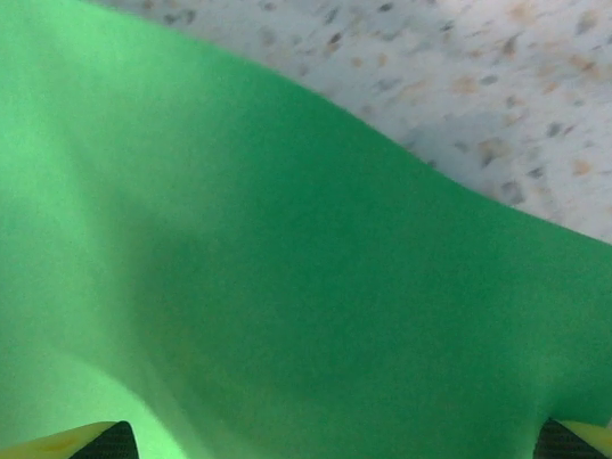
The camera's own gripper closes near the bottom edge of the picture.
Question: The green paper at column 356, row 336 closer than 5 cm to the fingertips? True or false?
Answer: True

